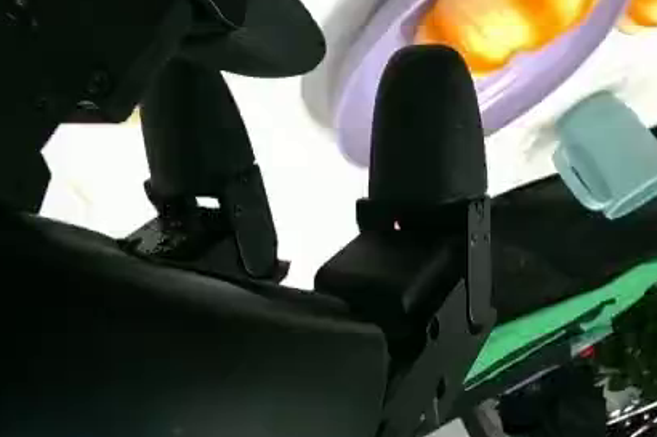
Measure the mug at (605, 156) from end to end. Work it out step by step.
Real size ≈ 11.3 cm
Opposite edges: (567, 113), (647, 202)
Size in the image = √((647 - 567)² + (202 - 113)²) = 120 px
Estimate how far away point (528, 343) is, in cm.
112.6
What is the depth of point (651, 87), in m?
0.621
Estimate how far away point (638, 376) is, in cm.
427.1
